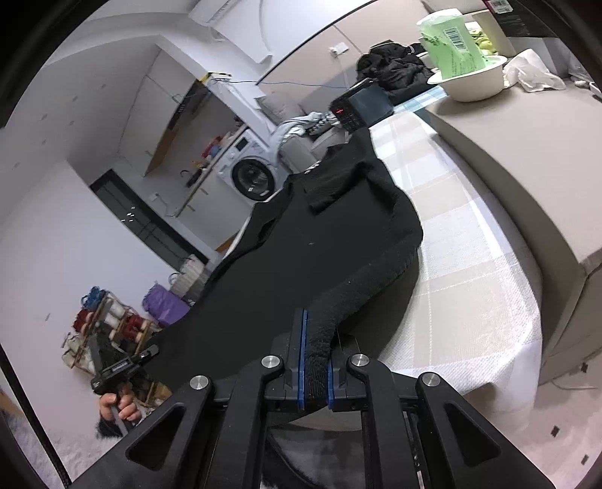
* **measured depth of the spot at pixel [195, 133]:** 267 cm
* **measured depth of the spot at pixel [459, 111]:** 21 cm
* **measured depth of the spot at pixel [134, 263]:** 193 cm
* **measured depth of the spot at pixel [226, 173]:** 248 cm
* **measured depth of the spot at pixel [112, 279]:** 166 cm
* **measured depth of the spot at pixel [122, 170]:** 269 cm
* **the spot at pixel [424, 178] distance to camera:** 26 cm
* **direct distance the spot at pixel [226, 173]–the spot at pixel [134, 263]:** 146 cm
